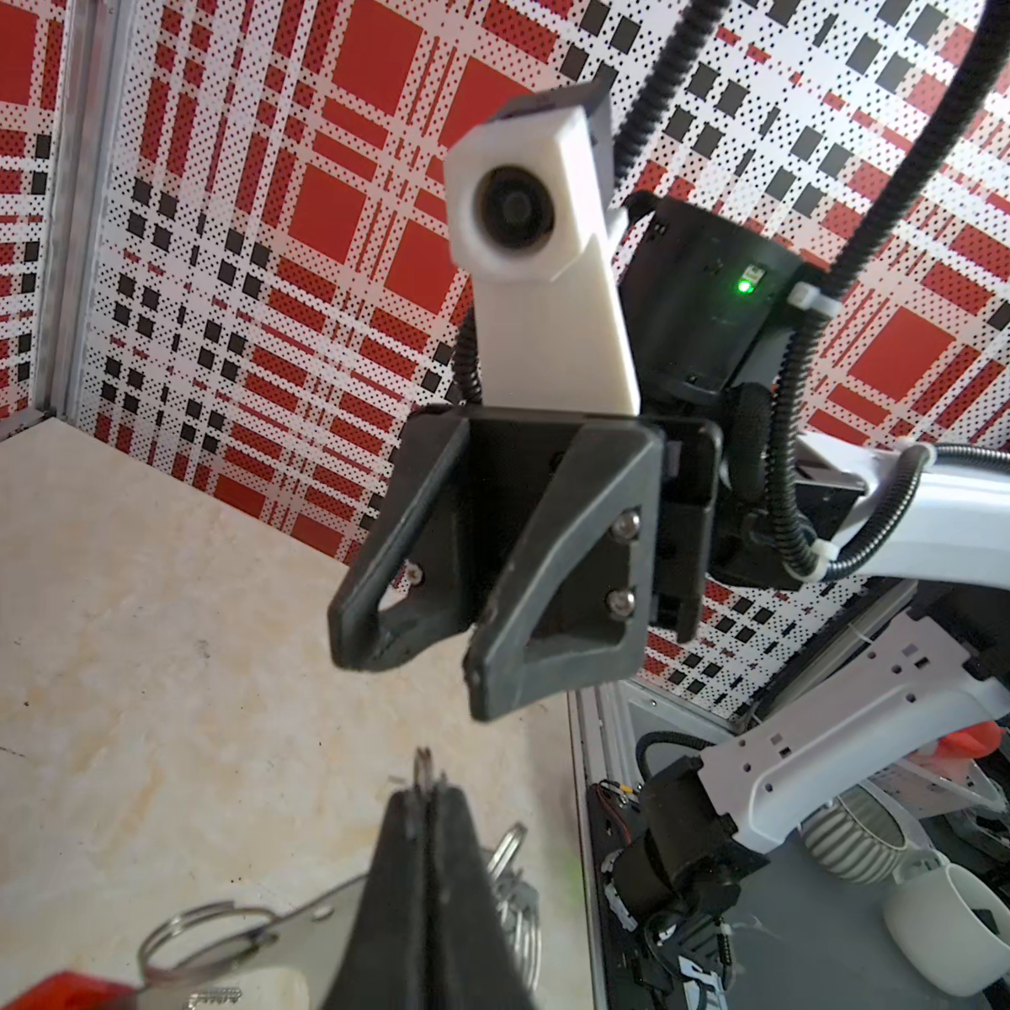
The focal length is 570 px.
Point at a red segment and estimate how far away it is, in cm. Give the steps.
Location: (383, 36)
Endpoints: (342, 43), (410, 66)
Size in the image = √((410 - 342)² + (66 - 43)²) = 72 px
True size ≈ 6.6 cm
Depth = focal length · true size / size in the image = 570 · 6.6 / 72 = 52.2 cm
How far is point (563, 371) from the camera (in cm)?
16.8
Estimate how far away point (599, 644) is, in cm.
15.1
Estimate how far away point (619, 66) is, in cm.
50.9
